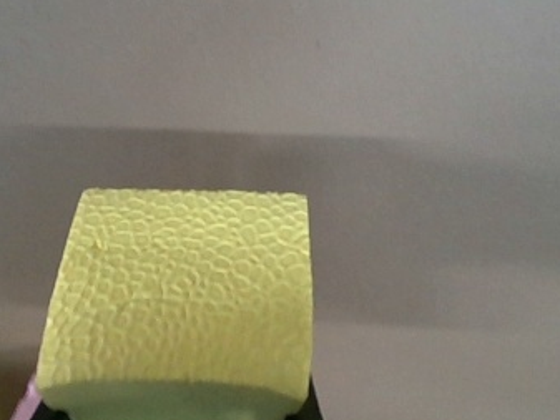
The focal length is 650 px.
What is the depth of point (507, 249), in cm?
23.6
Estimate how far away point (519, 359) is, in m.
0.258
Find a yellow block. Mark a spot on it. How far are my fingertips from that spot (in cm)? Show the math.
Where the fingertips would meet: pixel (184, 389), depth ~ 16.4 cm
Yellow block: pixel (176, 359), depth ~ 13.1 cm
Forward = object depth - fingertip depth = 13.1 - 16.4 = -3.3 cm
Right of the fingertips ~ 0.1 cm
Down from the fingertips ~ -1.8 cm
Distance = sqrt(forward**2 + right**2 + down**2) = sqrt((-3.3)**2 + 0.1**2 + (-1.8)**2) = 3.8 cm
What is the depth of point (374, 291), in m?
0.249
